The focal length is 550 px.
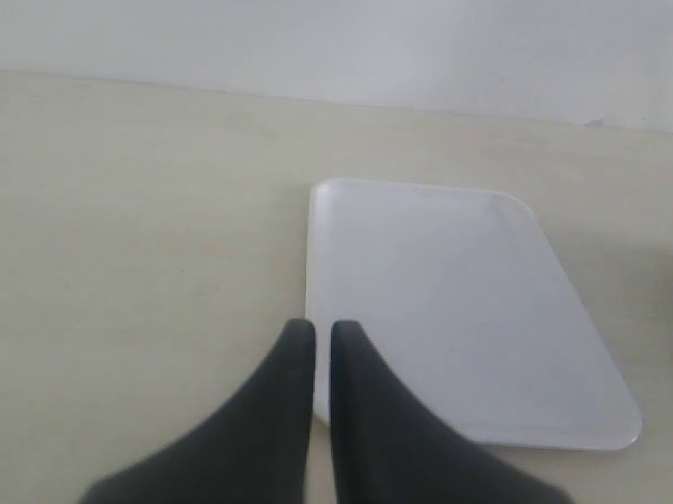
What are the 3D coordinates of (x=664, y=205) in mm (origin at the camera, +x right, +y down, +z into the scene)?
(322, -46, 552)

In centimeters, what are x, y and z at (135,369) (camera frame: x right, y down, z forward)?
(-11.7, 6.8, 32.7)

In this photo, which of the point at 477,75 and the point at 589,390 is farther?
the point at 477,75

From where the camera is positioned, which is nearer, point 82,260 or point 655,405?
point 655,405

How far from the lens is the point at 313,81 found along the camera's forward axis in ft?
2.145

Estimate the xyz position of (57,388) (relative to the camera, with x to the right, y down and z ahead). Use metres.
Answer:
(-0.154, 0.075, 0.312)

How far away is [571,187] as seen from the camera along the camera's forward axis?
562 mm

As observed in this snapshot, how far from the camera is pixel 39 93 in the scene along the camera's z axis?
608 millimetres

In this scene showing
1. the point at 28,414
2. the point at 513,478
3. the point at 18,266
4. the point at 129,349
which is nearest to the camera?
the point at 513,478

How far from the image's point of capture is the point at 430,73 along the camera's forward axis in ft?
2.117

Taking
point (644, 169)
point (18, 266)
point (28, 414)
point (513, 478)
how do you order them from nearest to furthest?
point (513, 478)
point (28, 414)
point (18, 266)
point (644, 169)

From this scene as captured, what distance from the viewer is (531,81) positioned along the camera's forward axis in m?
0.651

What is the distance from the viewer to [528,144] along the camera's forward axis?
634 millimetres

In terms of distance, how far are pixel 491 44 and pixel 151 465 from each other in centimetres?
64.6

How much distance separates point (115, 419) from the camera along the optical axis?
300 millimetres

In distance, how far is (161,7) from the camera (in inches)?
23.58

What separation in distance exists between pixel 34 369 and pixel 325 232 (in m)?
0.224

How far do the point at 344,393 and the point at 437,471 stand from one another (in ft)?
0.086

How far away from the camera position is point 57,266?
15.38 inches

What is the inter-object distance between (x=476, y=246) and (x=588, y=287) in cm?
8.8

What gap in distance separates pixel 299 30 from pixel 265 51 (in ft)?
0.155

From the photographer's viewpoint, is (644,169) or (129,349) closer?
(129,349)

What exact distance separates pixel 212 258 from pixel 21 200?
0.170 metres
